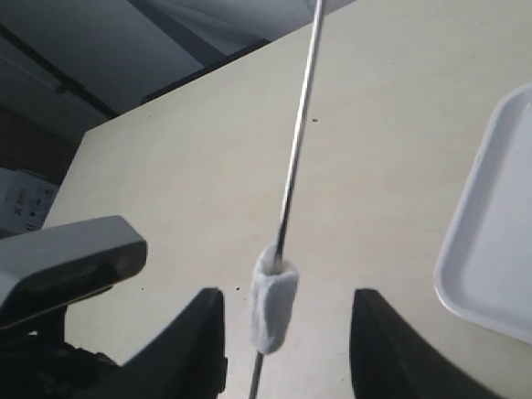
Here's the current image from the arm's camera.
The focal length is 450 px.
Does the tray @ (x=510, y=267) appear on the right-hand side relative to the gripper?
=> yes
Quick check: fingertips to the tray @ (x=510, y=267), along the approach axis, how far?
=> 0.175 m
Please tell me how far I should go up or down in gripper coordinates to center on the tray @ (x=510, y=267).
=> down: 0.081 m
